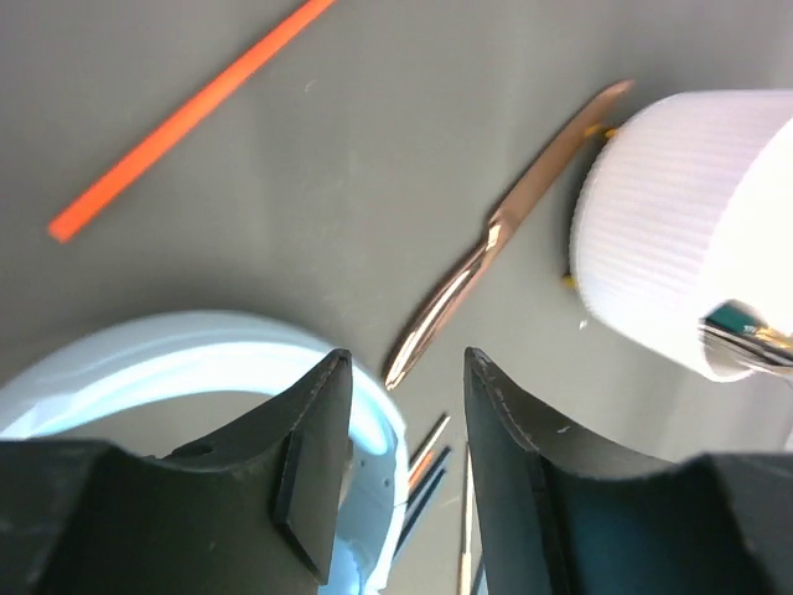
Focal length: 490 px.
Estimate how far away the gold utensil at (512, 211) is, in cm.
27.7
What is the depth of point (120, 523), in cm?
4.0
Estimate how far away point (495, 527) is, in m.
0.101
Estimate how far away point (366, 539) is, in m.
0.239
